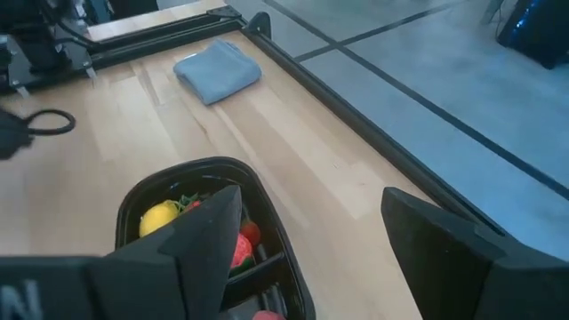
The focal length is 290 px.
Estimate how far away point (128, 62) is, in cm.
58.7
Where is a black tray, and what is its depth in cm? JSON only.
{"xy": [269, 288], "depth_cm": 28.8}
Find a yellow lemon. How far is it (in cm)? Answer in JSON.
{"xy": [161, 213], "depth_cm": 30.6}
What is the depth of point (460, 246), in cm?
6.6
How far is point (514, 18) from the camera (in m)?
2.335
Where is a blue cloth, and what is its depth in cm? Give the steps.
Pixel: (216, 71)
Opposite edges: (190, 87), (245, 55)
Span in the image = √((245 − 190)² + (87 − 55)²) = 64 px
Real span ≈ 12.1 cm
Depth = focal length × real span ÷ span in the image = 290 × 12.1 ÷ 64 = 54.8 cm
